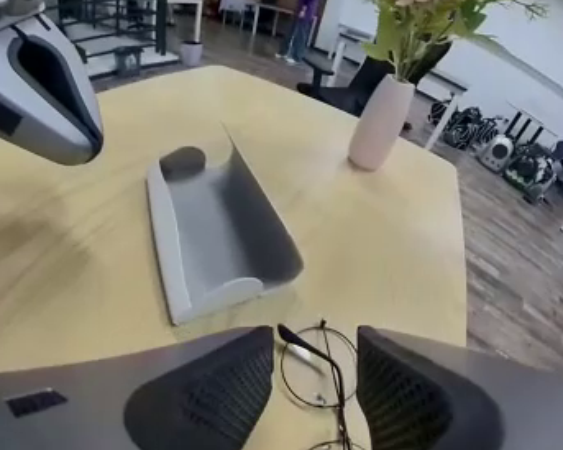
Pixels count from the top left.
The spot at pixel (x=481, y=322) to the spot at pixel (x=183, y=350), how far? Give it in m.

Estimated: 1.524 metres.

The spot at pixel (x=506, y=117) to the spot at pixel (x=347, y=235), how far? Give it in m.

Estimated: 4.993 metres.

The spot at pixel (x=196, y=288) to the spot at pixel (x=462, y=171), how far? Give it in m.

Estimated: 2.854 metres.

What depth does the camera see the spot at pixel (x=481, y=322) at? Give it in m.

Close to 1.042 metres.

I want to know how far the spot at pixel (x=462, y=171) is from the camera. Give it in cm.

Approximately 218.0 centimetres.

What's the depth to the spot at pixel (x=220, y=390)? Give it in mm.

Around 83 millimetres.

